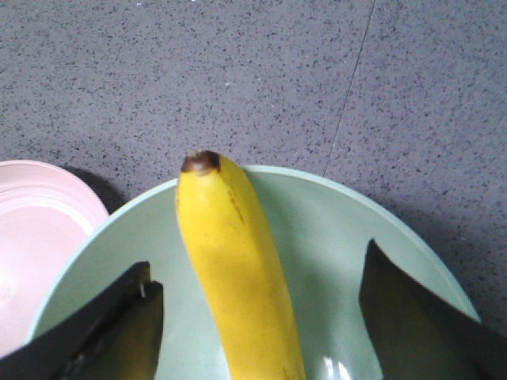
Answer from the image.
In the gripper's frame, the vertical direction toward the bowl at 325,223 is down.
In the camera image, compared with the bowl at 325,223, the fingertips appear lower.
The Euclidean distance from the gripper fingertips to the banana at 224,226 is 4.8 cm.
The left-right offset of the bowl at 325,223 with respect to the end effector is 3.5 cm right.
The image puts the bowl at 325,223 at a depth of 20.3 cm.
